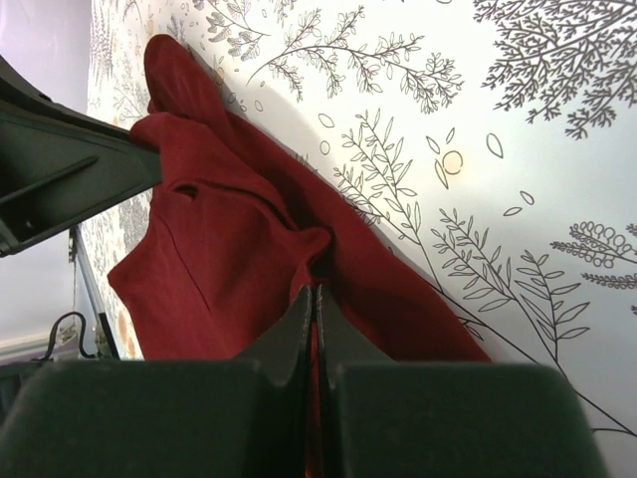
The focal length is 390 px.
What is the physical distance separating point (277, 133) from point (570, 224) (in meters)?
0.137

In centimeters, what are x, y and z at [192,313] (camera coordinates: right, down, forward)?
(-8.7, 4.8, 26.9)

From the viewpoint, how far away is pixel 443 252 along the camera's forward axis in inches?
5.07

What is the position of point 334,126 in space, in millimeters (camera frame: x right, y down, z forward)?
(7, -49, 163)

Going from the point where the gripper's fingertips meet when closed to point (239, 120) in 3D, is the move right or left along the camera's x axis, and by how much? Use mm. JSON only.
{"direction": "left", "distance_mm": 41}

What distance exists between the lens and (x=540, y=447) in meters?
0.030

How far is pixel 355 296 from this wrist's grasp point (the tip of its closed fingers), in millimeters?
16

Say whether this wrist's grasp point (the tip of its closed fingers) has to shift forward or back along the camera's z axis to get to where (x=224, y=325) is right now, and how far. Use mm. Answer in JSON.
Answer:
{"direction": "forward", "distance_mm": 47}

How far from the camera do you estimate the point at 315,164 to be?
0.175 meters

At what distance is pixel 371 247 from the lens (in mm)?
142

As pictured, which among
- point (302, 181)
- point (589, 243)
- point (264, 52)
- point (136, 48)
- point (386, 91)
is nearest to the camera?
point (589, 243)

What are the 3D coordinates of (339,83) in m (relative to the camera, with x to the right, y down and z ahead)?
(0.009, -0.065, 0.158)

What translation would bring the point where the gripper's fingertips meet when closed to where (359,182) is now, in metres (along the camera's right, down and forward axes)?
(0.018, -0.043, 0.006)

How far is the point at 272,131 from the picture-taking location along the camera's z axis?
0.198 m

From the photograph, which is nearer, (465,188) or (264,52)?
(465,188)

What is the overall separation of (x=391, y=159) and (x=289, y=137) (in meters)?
0.064

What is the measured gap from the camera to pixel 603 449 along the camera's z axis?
9.8 cm

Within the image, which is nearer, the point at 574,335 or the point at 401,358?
the point at 574,335

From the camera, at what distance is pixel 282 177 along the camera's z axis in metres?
0.177

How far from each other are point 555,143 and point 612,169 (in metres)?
0.015

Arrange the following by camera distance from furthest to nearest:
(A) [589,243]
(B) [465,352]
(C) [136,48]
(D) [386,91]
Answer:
(C) [136,48]
(D) [386,91]
(B) [465,352]
(A) [589,243]

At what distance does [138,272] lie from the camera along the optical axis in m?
0.337

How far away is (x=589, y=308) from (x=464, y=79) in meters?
0.073

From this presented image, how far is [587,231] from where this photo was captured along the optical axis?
0.318 feet

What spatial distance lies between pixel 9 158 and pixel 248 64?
0.123 metres

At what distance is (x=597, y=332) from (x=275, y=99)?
16.3 centimetres

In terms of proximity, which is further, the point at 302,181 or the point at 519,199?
the point at 302,181
